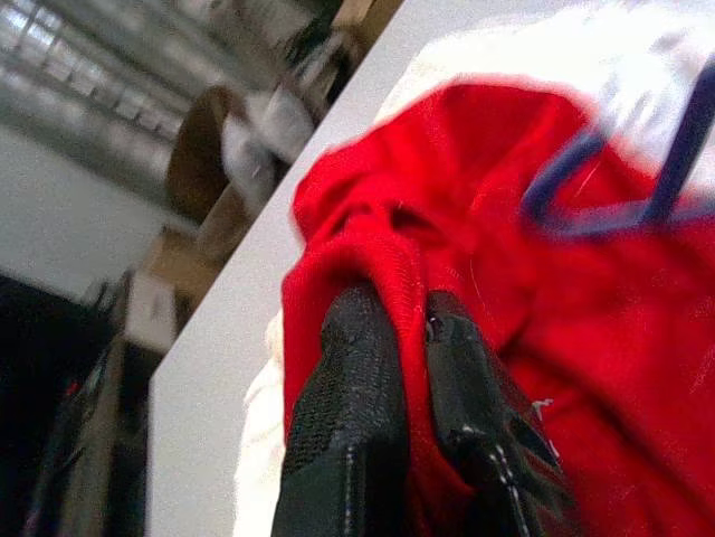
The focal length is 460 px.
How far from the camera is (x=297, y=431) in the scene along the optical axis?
0.197ft

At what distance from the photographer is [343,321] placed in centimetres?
7.1

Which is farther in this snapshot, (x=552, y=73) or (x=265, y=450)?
(x=265, y=450)

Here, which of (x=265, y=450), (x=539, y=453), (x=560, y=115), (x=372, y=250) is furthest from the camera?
(x=265, y=450)

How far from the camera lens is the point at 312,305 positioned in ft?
0.334

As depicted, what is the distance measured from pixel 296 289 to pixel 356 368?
45mm

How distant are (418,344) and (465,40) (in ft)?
1.271

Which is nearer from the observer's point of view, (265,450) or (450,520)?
(450,520)

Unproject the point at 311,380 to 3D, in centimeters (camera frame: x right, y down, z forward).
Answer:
(-0.7, 1.7, 6.5)

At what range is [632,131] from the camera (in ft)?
0.650

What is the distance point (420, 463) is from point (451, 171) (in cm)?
12.1

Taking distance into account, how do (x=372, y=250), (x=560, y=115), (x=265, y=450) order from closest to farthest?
(x=372, y=250) → (x=560, y=115) → (x=265, y=450)

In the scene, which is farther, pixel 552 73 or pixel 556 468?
pixel 552 73

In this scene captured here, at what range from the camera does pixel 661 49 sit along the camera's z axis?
0.723 ft

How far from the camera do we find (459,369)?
0.063 m

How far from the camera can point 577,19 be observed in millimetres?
253

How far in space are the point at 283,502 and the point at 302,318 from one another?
52mm

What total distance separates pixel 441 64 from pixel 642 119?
0.230m

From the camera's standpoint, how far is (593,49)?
0.229m

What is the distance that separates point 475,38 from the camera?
374 mm

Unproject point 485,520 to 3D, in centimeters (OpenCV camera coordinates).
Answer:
(1.5, 3.0, 5.3)

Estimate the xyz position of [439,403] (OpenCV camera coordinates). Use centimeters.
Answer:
(1.0, 1.8, 6.1)
